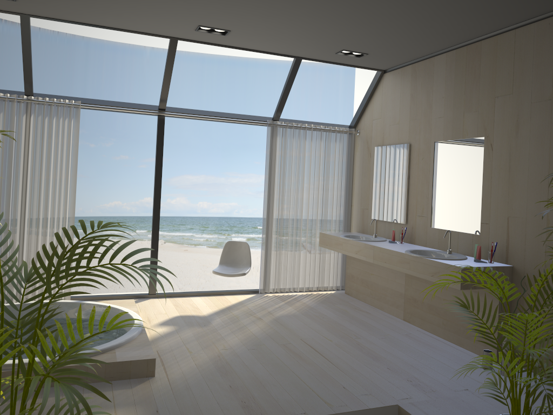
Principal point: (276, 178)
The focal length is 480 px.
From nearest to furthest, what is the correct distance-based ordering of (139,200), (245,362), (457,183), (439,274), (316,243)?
(245,362)
(439,274)
(457,183)
(316,243)
(139,200)

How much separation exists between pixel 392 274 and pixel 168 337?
2448 mm

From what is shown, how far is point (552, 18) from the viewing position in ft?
11.9

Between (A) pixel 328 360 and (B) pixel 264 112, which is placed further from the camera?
(B) pixel 264 112

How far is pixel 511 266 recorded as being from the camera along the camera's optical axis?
3.86 m

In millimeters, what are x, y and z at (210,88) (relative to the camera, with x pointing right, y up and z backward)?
(-2172, 2975, -15827)

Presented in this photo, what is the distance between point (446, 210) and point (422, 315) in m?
1.05

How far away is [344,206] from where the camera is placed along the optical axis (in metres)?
6.10

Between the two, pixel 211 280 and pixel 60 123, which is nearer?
pixel 60 123

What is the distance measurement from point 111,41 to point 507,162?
13620mm

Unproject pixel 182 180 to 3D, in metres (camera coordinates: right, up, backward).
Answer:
(-3.08, -0.05, -15.62)

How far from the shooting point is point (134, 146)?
15.2 metres

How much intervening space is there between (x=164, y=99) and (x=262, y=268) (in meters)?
2.27

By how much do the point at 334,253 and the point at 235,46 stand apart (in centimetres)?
281

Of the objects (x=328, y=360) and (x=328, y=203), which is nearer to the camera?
(x=328, y=360)

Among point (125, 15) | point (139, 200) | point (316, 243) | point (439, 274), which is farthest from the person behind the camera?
point (139, 200)

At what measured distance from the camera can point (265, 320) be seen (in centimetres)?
470

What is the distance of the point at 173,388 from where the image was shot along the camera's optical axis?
10.1 ft

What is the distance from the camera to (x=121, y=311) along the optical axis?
4.25 meters

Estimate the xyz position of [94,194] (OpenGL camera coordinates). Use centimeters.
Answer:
(-561, -48, -1470)

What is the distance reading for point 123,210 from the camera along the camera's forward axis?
15064mm

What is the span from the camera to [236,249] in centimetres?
541

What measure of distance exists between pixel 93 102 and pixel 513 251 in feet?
14.1
